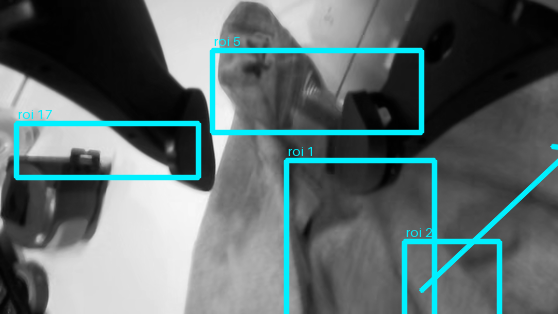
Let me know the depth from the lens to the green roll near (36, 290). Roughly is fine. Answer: 0.22 m.
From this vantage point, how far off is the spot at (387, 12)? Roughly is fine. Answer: 0.20 m.
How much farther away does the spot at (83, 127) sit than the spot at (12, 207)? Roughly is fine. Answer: 0.05 m.
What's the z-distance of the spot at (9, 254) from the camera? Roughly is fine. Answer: 0.24 m.
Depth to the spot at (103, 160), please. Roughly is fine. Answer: 0.23 m.
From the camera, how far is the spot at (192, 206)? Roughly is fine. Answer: 0.20 m.
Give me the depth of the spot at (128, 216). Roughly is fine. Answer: 0.21 m.
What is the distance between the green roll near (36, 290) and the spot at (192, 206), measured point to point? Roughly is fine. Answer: 0.17 m.
